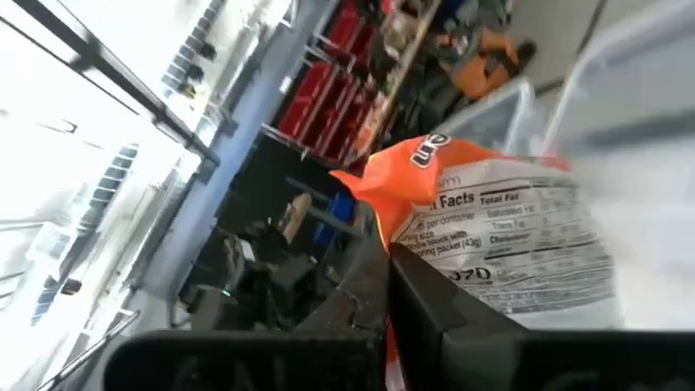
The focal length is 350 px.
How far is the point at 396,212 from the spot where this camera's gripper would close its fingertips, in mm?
15

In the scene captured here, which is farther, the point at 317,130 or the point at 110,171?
the point at 317,130

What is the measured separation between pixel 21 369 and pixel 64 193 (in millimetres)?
1779

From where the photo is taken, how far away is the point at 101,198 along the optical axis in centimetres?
360.7

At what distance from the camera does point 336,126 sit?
14.318 ft

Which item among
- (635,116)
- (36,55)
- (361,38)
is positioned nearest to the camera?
(635,116)

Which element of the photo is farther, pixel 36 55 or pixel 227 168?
pixel 227 168

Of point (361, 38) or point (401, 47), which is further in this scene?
point (361, 38)

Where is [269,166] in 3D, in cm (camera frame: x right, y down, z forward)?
(-101.1, -40.1, 452.1)

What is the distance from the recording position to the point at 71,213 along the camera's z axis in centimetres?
338.7

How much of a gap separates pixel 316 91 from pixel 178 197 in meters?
2.283

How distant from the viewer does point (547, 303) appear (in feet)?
0.374

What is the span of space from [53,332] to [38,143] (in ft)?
7.012

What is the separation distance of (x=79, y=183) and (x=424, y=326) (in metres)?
4.164

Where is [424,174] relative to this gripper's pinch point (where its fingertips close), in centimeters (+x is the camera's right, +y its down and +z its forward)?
(1.3, -2.6, 0.2)

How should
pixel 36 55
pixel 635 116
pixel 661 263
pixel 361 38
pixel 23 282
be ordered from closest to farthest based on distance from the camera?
pixel 661 263 < pixel 635 116 < pixel 36 55 < pixel 23 282 < pixel 361 38

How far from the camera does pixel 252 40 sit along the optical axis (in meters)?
4.493

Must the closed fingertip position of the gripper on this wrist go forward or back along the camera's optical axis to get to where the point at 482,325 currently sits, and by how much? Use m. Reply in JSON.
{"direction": "back", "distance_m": 0.050}

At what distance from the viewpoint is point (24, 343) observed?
3366 mm

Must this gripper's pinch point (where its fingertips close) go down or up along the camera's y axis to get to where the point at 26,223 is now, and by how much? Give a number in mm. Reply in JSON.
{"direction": "down", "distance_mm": 201}

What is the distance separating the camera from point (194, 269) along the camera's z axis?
4538 millimetres

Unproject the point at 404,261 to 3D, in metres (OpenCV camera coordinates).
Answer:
(0.014, 0.016, 0.090)

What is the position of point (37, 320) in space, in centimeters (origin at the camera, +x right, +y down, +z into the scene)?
(-307.5, 121.5, 344.4)

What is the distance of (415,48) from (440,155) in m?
3.337

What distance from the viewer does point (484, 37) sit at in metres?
2.472

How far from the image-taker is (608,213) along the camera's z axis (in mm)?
423

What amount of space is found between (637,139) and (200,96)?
175.13 inches
